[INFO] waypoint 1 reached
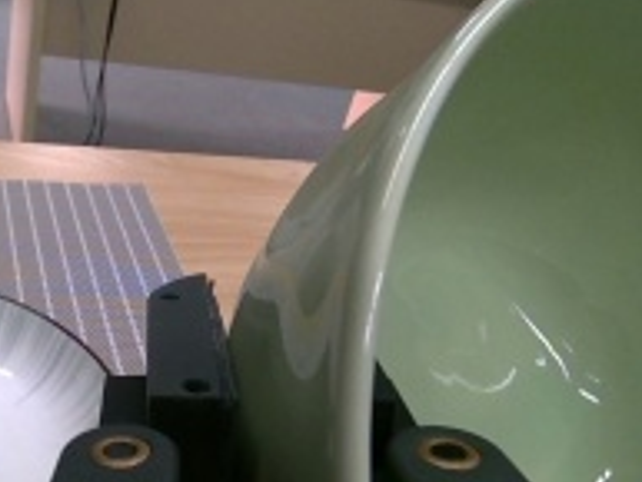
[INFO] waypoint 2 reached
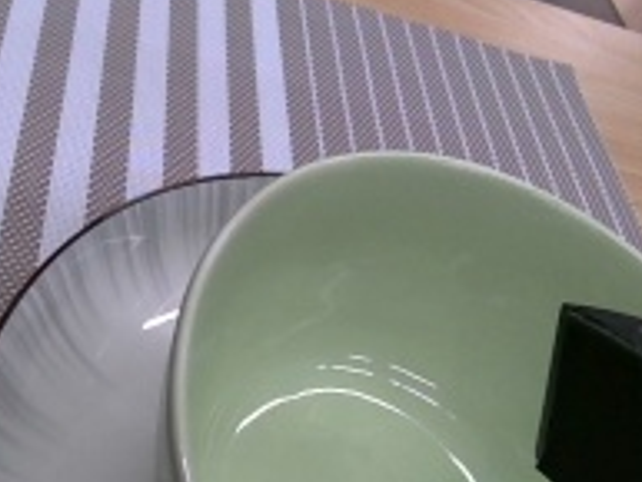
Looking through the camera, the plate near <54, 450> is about 14.4 cm away.
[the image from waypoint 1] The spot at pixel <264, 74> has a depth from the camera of 176.0 cm.
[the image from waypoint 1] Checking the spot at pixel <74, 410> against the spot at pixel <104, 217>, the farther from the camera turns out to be the spot at pixel <104, 217>.
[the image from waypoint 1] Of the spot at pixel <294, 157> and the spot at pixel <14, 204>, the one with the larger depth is the spot at pixel <294, 157>.
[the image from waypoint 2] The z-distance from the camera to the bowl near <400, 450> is 18.5 cm.
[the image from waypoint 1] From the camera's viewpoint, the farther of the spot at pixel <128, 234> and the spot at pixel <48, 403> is the spot at pixel <128, 234>.
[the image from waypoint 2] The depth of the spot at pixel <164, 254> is 18.1 cm.
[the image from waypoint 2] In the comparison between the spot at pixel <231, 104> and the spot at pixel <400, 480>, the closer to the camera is the spot at pixel <400, 480>.
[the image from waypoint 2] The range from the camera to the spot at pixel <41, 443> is 14.2 cm.
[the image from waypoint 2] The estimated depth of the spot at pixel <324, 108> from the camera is 27.8 cm.
